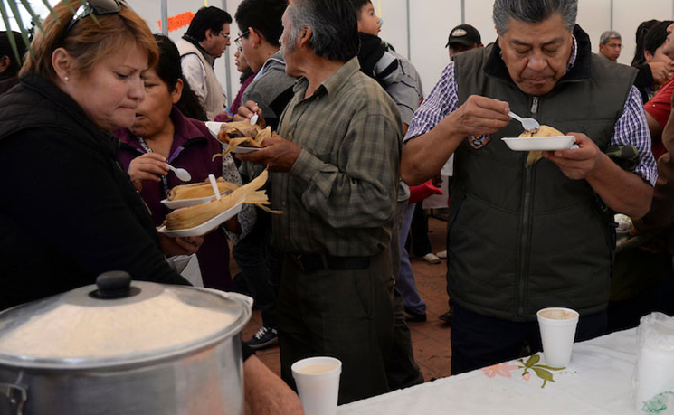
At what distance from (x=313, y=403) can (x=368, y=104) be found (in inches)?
48.5

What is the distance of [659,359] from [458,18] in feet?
21.9

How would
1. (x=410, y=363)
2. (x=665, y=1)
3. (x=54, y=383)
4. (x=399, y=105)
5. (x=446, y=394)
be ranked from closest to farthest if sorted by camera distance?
1. (x=54, y=383)
2. (x=446, y=394)
3. (x=410, y=363)
4. (x=399, y=105)
5. (x=665, y=1)

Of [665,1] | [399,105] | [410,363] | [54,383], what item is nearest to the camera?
[54,383]

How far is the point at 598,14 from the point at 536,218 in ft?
24.9

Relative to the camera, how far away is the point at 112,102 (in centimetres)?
148

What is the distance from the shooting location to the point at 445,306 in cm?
479

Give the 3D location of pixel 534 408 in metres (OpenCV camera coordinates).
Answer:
(0.41, 0.42, 1.42)

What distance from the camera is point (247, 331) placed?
4711 mm

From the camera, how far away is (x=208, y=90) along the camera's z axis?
16.3 feet

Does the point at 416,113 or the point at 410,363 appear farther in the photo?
the point at 410,363

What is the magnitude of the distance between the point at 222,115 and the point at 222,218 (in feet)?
4.58

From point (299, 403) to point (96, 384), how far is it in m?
0.42

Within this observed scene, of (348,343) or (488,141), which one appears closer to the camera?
(488,141)

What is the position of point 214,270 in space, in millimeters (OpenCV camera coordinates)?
(-491, 255, 2874)

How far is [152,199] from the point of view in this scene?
103 inches

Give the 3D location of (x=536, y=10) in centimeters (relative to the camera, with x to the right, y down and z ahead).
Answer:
(55, -54, 180)

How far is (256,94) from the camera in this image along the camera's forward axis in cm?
340

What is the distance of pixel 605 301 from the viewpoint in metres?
2.03

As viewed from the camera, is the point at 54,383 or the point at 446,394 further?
the point at 446,394

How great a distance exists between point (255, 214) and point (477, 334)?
3.64 ft

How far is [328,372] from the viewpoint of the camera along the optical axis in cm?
129

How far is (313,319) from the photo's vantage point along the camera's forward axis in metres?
2.43
